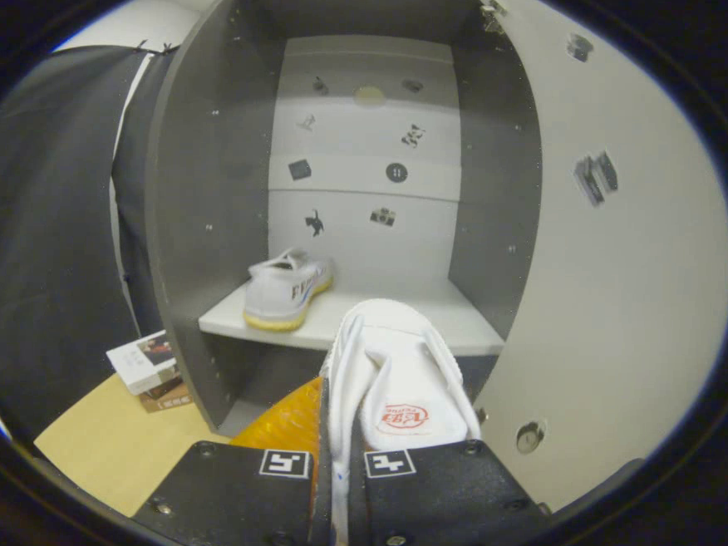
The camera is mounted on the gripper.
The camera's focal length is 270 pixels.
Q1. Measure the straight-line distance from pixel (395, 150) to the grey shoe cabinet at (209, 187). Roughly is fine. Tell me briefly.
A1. About 33 cm apart.

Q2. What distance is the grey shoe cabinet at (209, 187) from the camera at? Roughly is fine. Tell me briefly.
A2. Depth: 27 cm.

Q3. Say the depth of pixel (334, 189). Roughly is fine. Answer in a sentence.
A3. That's 47 cm.

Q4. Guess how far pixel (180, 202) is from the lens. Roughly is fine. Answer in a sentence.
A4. It's about 22 cm away.

